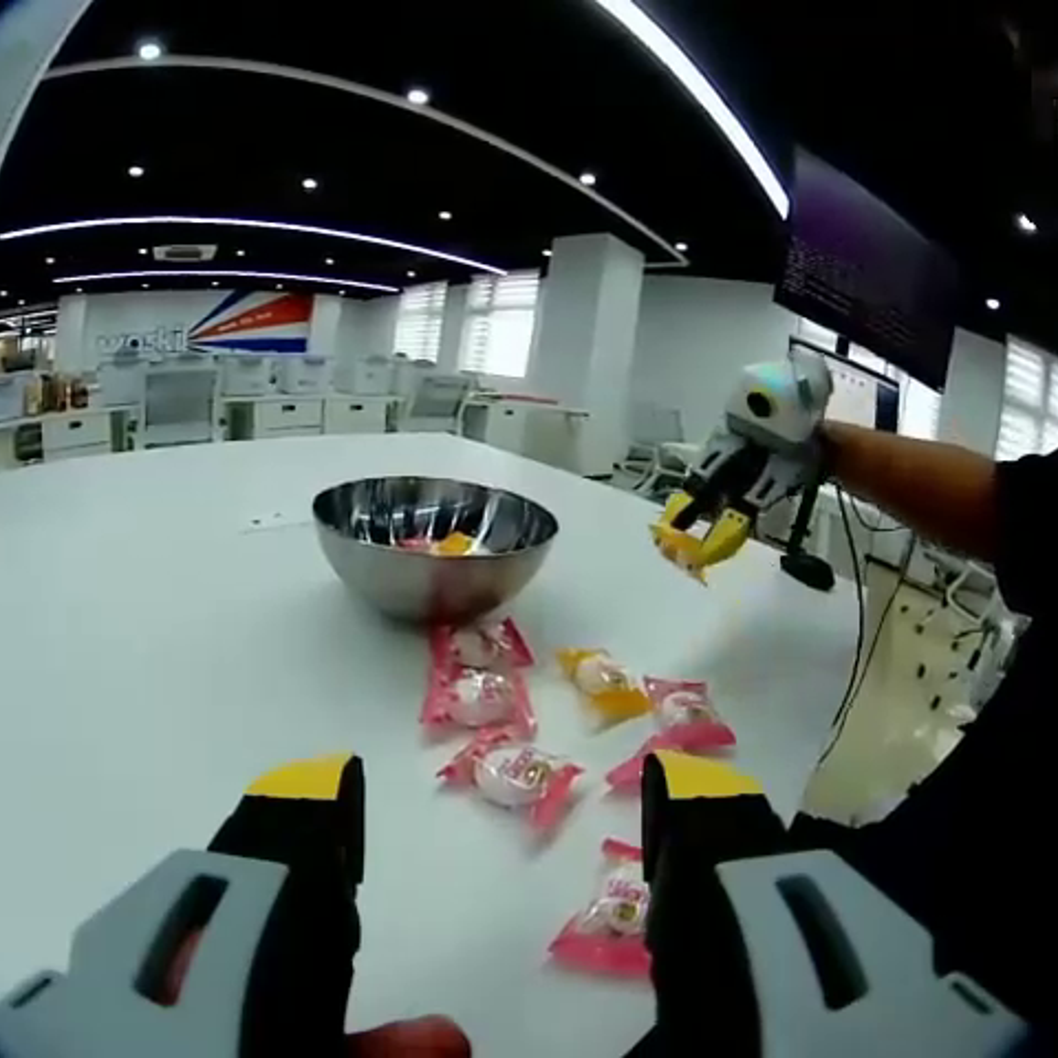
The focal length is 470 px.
**Question:** Give me the width of the shiny metal bowl, please. In millimetres, please.
**Answer:** about 159 mm

**Question:** Please compare the shiny metal bowl and the pink packet seen at (512,772) and say which is nearer to the camera.
**Answer:** the pink packet

